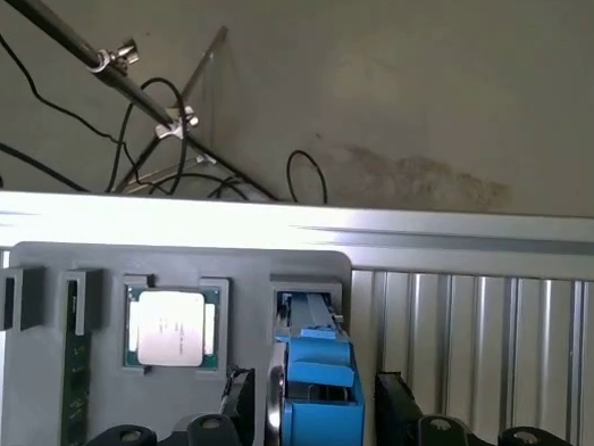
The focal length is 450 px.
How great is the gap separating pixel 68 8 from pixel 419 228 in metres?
1.211

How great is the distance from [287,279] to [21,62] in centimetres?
120.0

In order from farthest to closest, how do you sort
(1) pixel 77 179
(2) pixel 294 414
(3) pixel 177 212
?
(1) pixel 77 179 → (3) pixel 177 212 → (2) pixel 294 414

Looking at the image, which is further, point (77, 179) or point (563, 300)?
point (77, 179)

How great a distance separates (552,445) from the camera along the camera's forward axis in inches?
3.66

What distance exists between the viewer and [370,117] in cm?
112.7

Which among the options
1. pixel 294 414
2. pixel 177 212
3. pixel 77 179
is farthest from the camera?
pixel 77 179

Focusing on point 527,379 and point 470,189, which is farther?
point 470,189

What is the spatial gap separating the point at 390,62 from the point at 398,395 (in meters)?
1.132

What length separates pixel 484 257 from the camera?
27.6 centimetres

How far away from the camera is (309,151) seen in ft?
3.666

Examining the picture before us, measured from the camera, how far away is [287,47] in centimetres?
112.8

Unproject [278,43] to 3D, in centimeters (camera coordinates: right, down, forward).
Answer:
(-4.7, -45.5, 112.7)

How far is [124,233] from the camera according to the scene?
27.0 centimetres

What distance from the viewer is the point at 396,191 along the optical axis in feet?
3.679

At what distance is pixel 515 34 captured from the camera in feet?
3.771

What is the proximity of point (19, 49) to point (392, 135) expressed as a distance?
986 mm

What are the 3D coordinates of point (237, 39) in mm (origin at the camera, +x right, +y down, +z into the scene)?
(-151, -467, 1124)

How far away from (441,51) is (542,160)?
1.224 feet

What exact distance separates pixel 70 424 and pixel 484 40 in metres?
1.230

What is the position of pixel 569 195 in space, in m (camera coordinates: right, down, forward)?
(0.677, -0.069, 1.130)

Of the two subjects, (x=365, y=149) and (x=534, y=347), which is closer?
(x=534, y=347)

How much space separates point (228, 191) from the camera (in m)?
1.068
